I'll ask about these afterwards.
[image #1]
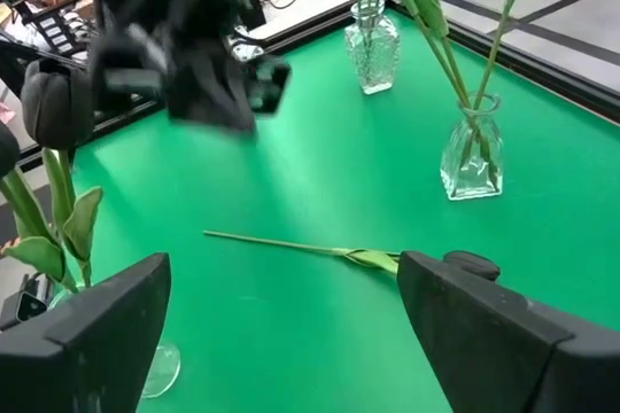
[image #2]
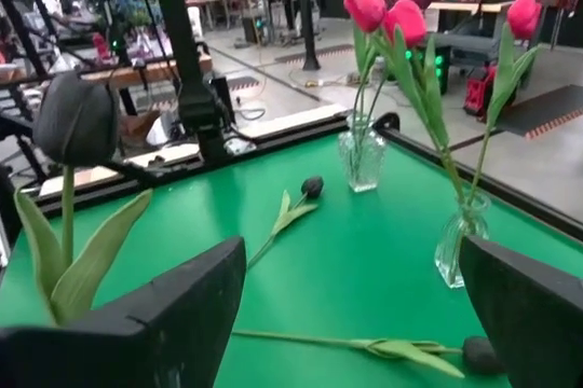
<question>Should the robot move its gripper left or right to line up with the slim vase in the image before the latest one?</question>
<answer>Right</answer>
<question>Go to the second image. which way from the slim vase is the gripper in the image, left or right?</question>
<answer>Left</answer>
